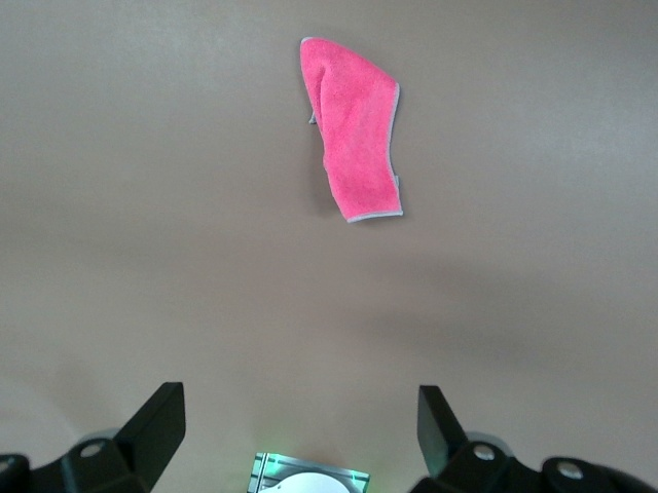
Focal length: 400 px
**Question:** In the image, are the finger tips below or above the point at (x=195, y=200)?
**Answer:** In the image, the finger tips are below the point at (x=195, y=200).

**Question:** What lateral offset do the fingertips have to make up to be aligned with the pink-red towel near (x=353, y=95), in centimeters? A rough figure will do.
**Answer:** 4 cm right, more or less.

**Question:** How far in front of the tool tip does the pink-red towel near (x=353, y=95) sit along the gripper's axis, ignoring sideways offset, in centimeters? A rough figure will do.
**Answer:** 35 cm along the approach axis.

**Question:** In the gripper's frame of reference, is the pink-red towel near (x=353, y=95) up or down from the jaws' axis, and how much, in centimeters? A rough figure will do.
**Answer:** Go 21 cm up.

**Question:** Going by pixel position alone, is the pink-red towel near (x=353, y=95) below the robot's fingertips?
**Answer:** No.

